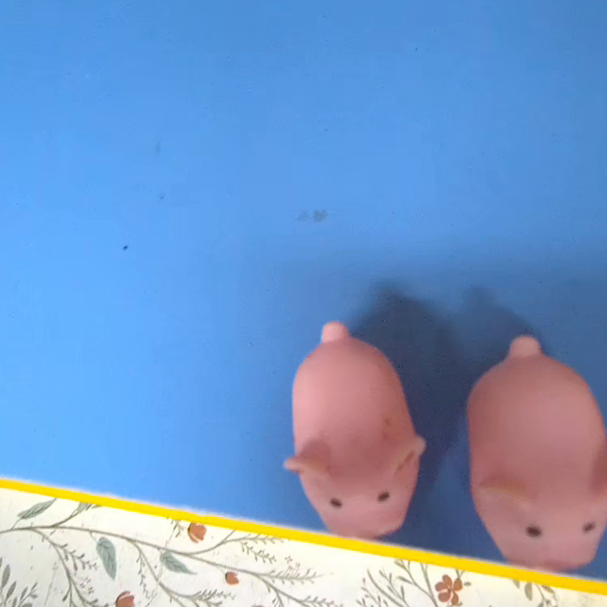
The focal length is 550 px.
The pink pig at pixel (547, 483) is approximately 1.3 inches in width.
